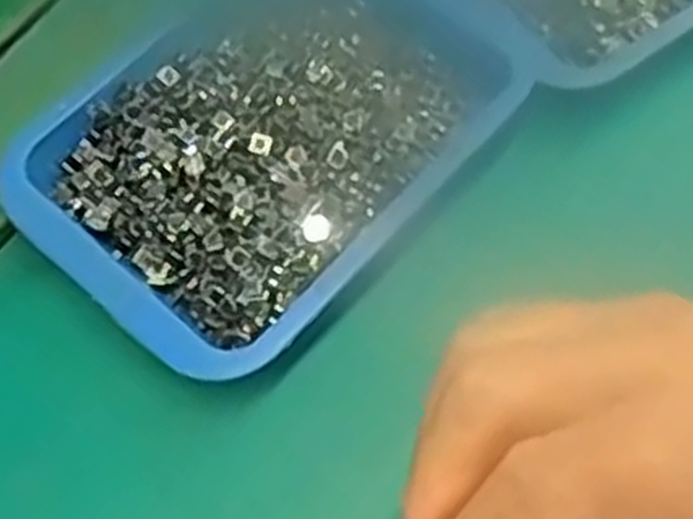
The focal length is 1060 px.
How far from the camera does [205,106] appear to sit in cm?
36.2

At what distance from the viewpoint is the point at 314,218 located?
0.344 m

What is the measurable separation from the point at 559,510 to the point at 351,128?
0.195 m

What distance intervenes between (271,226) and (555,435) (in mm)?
170

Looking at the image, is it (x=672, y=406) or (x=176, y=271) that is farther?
(x=176, y=271)

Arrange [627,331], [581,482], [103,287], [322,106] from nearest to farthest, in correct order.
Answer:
[581,482] → [627,331] → [103,287] → [322,106]

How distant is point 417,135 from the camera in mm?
356

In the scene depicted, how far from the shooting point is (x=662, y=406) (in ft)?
0.629

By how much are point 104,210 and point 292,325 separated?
82 millimetres

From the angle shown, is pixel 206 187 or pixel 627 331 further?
pixel 206 187

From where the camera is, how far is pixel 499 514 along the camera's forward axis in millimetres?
189

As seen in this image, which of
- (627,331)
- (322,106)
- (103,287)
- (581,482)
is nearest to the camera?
(581,482)

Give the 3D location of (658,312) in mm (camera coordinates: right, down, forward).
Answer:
(64, 11, 217)

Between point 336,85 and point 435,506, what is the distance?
0.196 meters

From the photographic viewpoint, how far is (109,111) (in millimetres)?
362

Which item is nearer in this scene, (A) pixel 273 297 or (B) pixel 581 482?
(B) pixel 581 482

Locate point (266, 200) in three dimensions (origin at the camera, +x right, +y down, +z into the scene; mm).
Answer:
(-26, -19, 348)

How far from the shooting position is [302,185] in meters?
0.349

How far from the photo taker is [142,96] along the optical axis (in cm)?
36.5

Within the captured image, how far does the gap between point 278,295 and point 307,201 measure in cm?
3.3

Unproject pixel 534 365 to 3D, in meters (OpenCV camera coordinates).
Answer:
(0.036, 0.020, 0.202)

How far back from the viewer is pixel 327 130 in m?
0.356

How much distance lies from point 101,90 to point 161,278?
7.0 cm
